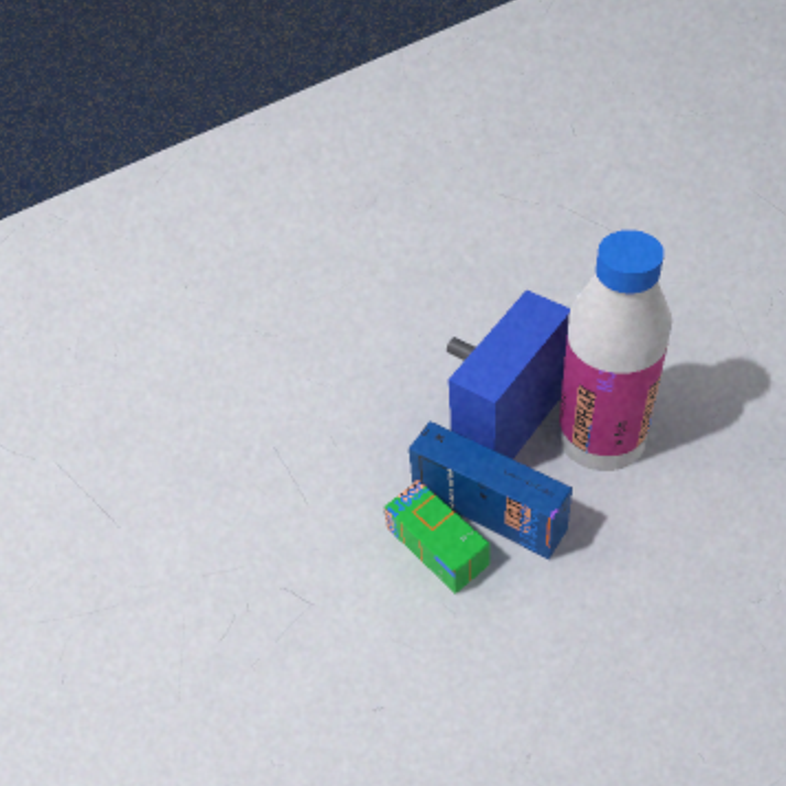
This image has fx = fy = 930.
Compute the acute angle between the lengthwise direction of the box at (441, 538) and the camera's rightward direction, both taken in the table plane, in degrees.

49°

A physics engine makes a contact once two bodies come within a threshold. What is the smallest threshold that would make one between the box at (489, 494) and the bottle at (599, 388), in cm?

4.2 cm

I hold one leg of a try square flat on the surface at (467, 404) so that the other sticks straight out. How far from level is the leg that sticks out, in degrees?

1°

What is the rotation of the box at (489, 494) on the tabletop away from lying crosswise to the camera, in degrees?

33°

